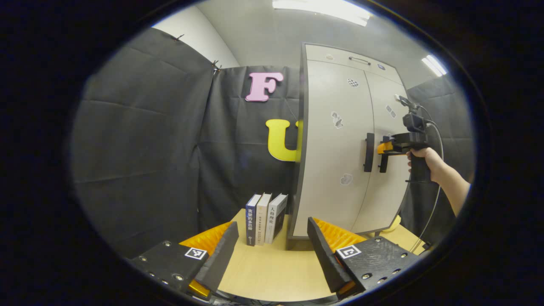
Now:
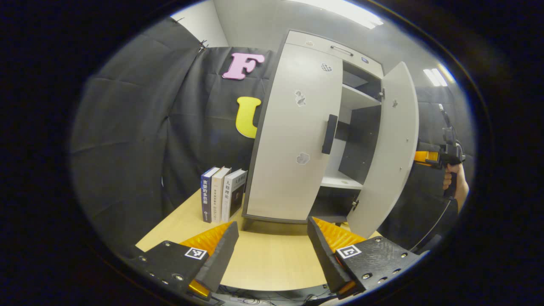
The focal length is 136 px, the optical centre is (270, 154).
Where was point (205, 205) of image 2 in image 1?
[250, 231]
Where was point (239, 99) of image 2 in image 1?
[267, 122]
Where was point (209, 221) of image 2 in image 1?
[253, 244]
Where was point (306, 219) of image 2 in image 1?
hidden
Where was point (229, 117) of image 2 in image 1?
[260, 142]
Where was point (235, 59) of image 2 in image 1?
[254, 80]
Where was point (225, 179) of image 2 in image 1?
[269, 206]
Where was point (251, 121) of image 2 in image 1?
[283, 144]
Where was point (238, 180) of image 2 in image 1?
[281, 205]
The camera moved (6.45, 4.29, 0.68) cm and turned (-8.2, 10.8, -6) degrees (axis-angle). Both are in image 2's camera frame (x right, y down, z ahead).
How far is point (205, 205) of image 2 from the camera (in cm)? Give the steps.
In image 1: (250, 231)
Lens distortion: too large to triangulate
Depth ≈ 53.9 cm
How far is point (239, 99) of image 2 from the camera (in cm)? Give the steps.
In image 1: (267, 122)
Lens distortion: too large to triangulate
Depth ≈ 89.7 cm
